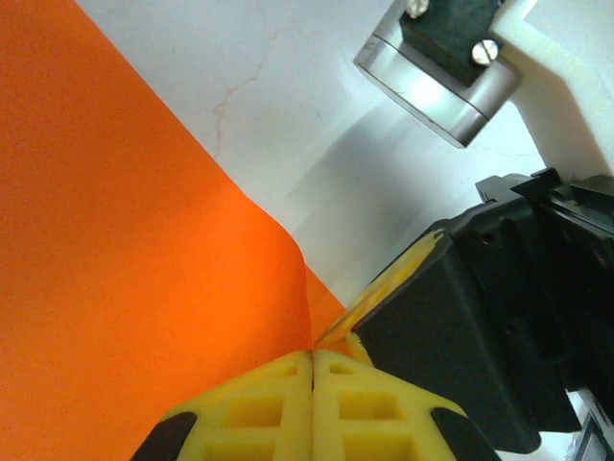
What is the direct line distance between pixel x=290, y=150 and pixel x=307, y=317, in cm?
6.5 cm
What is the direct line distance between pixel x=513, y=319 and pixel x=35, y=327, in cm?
13.0 cm
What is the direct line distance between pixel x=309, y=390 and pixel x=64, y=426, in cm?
8.1 cm
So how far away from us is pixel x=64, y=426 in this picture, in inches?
4.1 in
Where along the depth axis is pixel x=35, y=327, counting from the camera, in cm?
10.3 cm
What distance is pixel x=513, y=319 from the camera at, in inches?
3.9 in
